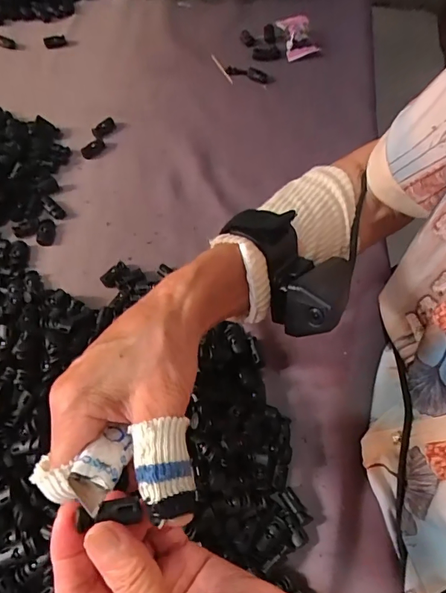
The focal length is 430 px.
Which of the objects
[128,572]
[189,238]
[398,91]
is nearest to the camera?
[128,572]

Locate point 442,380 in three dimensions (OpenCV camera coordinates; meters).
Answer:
(0.154, 0.062, 0.305)

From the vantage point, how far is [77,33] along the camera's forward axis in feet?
1.97

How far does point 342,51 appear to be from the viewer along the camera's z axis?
2.038ft

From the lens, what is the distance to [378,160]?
322mm

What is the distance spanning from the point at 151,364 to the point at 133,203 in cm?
30.1

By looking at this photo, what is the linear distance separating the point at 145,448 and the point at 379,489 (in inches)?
8.80

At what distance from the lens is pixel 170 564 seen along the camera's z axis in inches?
7.74

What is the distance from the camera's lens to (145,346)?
0.657 feet

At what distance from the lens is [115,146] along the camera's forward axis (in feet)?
1.65

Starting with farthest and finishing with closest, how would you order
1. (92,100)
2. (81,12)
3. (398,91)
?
(398,91)
(81,12)
(92,100)

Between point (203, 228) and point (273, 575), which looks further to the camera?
point (203, 228)

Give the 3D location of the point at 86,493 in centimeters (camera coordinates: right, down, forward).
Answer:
(-5.8, 8.5, 17.1)

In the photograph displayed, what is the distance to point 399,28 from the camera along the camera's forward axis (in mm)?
1587

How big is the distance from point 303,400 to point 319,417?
1.9cm

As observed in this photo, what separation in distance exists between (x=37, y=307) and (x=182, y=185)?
8.15 inches

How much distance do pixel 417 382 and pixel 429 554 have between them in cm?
11.8

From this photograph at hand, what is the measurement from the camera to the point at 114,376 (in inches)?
7.63

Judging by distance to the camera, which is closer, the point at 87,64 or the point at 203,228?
the point at 203,228

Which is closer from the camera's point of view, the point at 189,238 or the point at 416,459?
the point at 416,459

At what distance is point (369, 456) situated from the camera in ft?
1.07

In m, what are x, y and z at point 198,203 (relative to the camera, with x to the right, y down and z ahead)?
(-0.029, -0.095, 0.478)

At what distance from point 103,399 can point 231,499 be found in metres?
0.15
